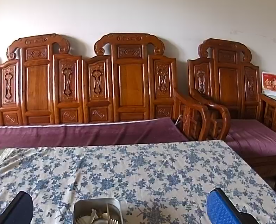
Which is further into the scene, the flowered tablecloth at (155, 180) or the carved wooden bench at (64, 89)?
That's the carved wooden bench.
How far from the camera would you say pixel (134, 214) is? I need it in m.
Approximately 0.563 m.
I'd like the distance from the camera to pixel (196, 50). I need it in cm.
Close to 167.8 cm.
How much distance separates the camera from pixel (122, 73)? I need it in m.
Close to 1.579 m.
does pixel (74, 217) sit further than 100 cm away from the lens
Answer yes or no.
No
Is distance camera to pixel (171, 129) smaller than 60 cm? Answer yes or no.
No
